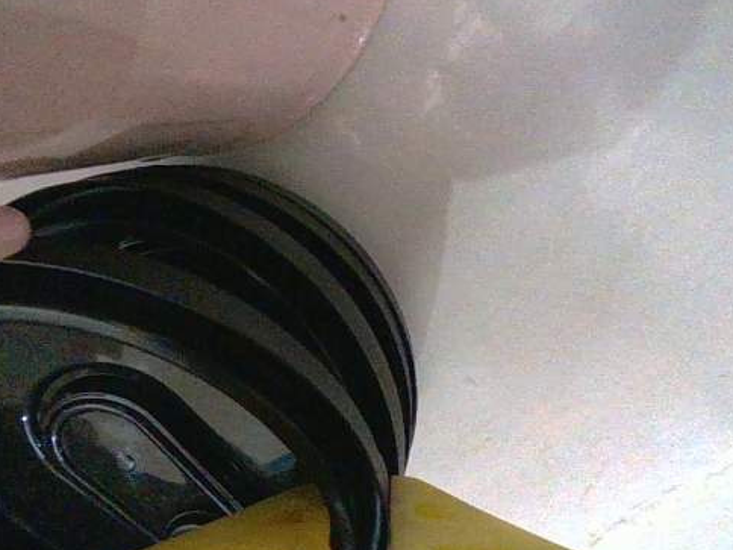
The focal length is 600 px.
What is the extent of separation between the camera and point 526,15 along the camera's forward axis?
110mm

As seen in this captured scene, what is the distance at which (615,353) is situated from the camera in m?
0.12

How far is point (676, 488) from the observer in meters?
0.13

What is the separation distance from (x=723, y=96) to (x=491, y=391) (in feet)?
0.23

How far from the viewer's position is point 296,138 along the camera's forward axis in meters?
0.13

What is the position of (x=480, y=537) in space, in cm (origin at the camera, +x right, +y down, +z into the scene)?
(1.4, 3.2, 7.2)

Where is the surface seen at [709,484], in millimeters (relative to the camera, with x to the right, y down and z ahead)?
(73, 44, 125)

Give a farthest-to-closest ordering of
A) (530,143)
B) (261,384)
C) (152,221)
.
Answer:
(530,143), (152,221), (261,384)

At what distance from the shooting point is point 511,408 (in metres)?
0.13

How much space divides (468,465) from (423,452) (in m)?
0.01

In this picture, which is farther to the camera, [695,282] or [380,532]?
[695,282]

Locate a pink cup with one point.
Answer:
(127, 46)

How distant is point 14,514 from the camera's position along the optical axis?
4.09 inches

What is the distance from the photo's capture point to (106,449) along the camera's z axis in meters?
0.10

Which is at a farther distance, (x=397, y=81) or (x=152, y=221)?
(x=397, y=81)

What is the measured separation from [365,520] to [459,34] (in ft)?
0.29

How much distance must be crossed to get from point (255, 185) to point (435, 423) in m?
0.07

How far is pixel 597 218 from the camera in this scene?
116 millimetres
